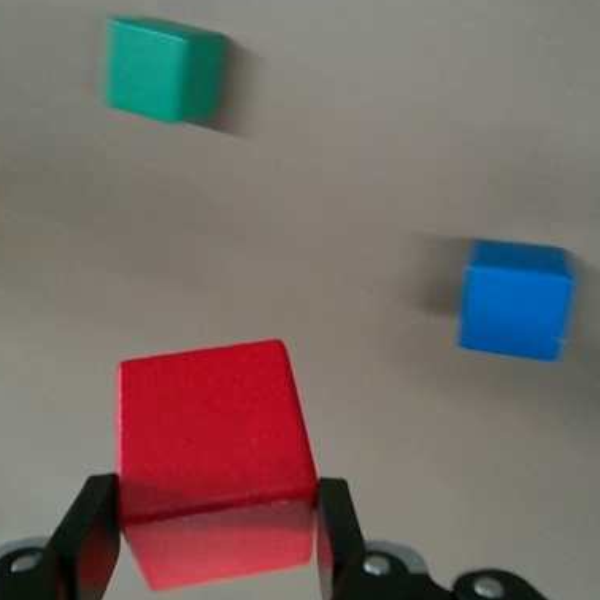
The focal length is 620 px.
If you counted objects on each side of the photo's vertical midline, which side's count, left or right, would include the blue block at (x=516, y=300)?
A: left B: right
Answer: B: right
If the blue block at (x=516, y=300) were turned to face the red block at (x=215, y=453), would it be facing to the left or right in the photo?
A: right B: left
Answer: B: left
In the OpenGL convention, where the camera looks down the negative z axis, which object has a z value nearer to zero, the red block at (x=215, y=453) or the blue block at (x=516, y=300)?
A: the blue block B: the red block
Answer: B: the red block
